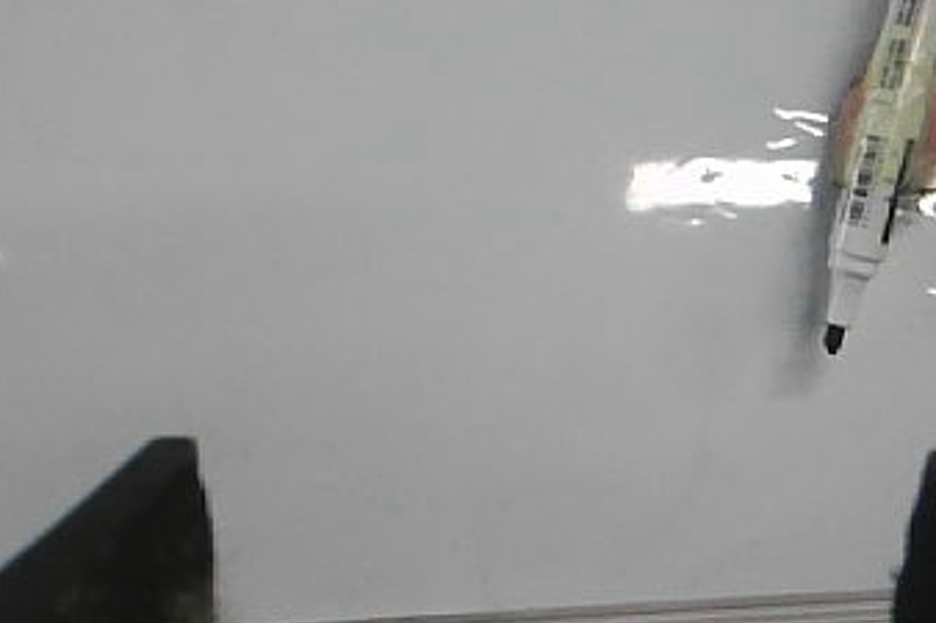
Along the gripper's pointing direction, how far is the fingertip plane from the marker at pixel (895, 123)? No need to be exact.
23 cm.
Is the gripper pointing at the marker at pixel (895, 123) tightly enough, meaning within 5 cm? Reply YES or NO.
NO
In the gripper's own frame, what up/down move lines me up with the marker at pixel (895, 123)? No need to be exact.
Down: 4 cm.
